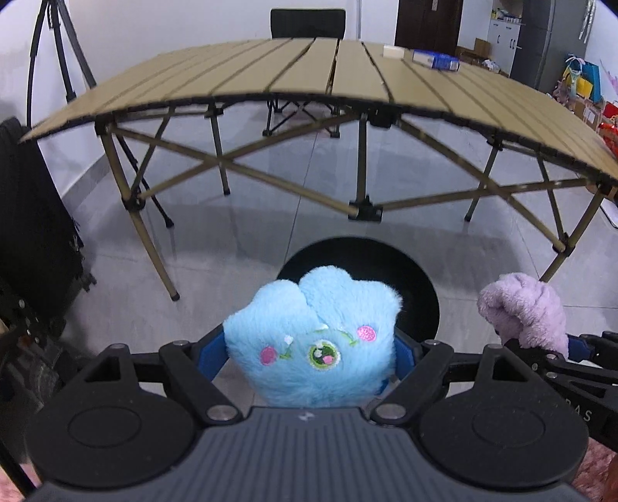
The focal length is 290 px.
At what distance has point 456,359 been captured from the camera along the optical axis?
0.087 m

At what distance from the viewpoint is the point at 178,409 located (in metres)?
0.057

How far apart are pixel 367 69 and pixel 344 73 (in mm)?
52

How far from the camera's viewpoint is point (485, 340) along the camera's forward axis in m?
0.591

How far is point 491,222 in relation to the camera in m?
0.872

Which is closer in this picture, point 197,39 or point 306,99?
point 306,99

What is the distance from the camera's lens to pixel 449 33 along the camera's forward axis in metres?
2.692

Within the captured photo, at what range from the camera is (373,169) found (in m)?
1.045

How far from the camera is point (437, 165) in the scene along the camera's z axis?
1098mm

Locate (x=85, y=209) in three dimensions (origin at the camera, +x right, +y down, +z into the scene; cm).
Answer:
(-91.0, -19.8, 91.6)

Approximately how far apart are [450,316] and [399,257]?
34.7 cm

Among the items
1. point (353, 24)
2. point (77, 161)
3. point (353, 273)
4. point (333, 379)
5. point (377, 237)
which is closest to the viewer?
point (333, 379)

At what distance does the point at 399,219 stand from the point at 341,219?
0.608 ft

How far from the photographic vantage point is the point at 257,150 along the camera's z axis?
1.158 feet

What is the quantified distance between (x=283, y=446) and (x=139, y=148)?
156.8cm

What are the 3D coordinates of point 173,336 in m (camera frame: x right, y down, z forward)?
(-0.311, 0.181, 0.600)

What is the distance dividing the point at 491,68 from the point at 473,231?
323.7cm

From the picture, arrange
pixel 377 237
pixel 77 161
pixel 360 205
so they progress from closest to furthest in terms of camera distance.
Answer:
1. pixel 360 205
2. pixel 377 237
3. pixel 77 161

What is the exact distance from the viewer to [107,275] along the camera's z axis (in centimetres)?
70.6

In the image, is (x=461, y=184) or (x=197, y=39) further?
(x=197, y=39)

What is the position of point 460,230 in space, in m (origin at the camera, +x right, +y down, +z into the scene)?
(0.493, -0.088, 0.836)

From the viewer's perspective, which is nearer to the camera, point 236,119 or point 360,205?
point 360,205

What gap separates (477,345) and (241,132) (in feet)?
4.198
